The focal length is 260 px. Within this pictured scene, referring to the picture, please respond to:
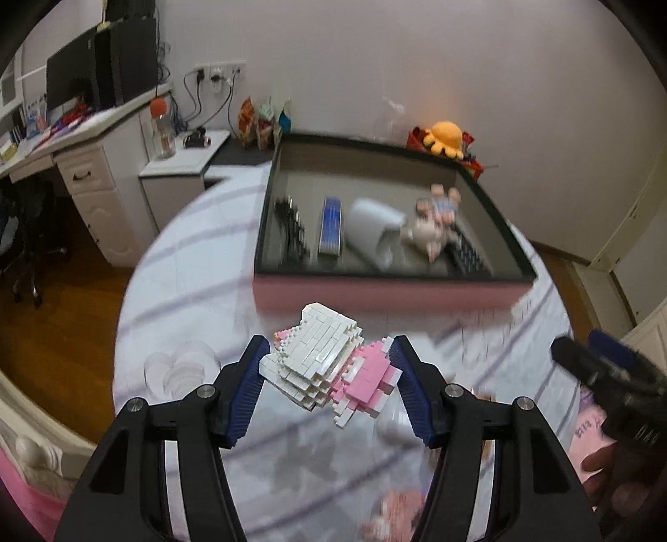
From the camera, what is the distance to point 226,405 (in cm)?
6.8

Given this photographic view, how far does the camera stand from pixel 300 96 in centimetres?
92.1

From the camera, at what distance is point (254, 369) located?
93 millimetres

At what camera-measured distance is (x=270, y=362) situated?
0.331 ft

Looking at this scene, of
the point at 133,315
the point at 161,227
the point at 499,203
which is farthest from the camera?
the point at 499,203

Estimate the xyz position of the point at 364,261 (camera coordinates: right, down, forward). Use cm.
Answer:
(3.7, -1.3, 25.4)

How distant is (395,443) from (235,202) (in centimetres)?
29.5

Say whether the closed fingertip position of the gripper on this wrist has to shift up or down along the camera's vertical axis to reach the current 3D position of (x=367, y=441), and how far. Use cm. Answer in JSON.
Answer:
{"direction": "down", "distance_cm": 8.5}

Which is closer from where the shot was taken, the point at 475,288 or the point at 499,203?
the point at 475,288

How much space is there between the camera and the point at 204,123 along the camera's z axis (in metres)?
0.980

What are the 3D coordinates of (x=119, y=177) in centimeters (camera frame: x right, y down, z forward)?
(-75.6, -35.4, 65.9)

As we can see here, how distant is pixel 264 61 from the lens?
2.557ft

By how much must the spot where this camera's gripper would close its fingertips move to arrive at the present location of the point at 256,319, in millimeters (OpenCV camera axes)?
(-58, 2, 72)

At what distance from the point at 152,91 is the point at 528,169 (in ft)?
6.556

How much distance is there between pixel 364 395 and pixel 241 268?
0.180 m

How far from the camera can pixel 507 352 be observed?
21.3cm

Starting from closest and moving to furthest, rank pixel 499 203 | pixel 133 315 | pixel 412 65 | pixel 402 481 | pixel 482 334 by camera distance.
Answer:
pixel 402 481 → pixel 133 315 → pixel 482 334 → pixel 412 65 → pixel 499 203

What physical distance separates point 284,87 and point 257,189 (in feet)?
2.979

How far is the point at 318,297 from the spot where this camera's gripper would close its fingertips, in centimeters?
6.8

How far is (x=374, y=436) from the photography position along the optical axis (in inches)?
6.19

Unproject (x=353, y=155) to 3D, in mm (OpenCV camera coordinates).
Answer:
(38, -169, 339)

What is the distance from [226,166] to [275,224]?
0.805 meters

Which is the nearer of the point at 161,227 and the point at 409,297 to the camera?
the point at 409,297

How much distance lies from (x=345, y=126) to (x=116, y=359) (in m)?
1.186

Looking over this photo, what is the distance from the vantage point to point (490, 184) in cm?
123.3

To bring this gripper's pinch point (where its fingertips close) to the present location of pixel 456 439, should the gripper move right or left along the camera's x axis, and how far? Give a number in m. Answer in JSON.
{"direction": "right", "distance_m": 0.034}
